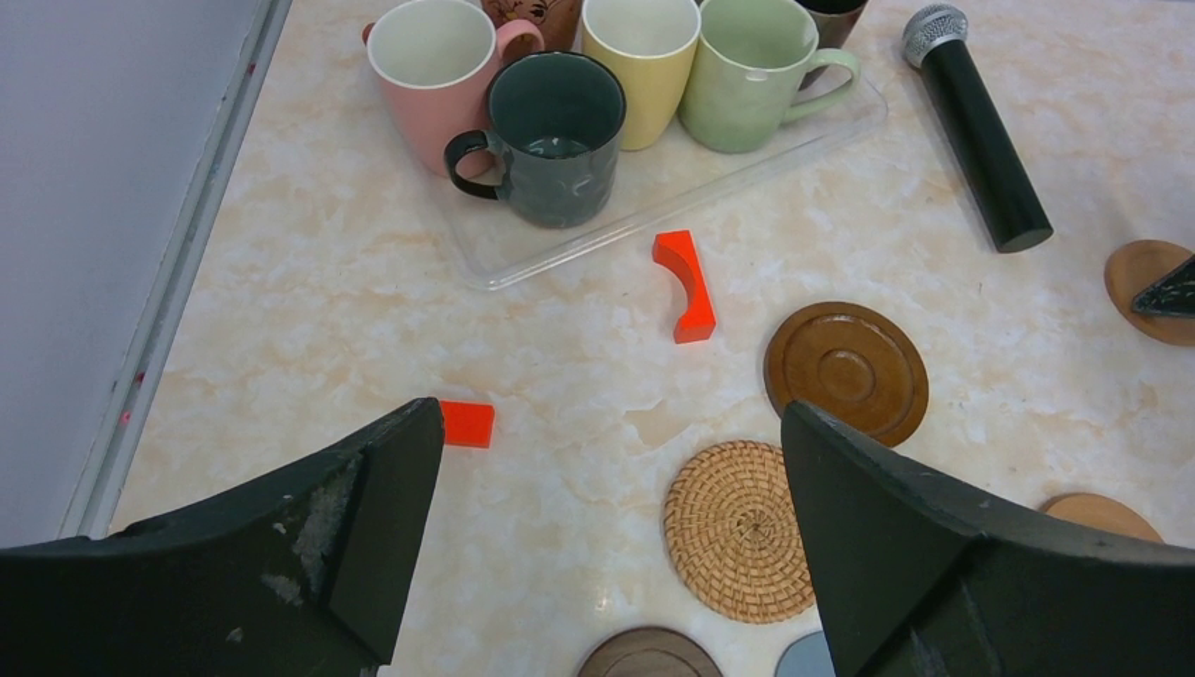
### How far from the camera would you say the black microphone is? Answer in a sentence.
The camera is 20.1 in from the black microphone.

### How wide do my fingers need to spread to hold the mug @ (558, 102)? Tell me briefly.
Probably around 3.6 in.

### Find the distance between the tan coaster @ (736, 550) and the camera. Tell me briefly.
About 14.3 in.

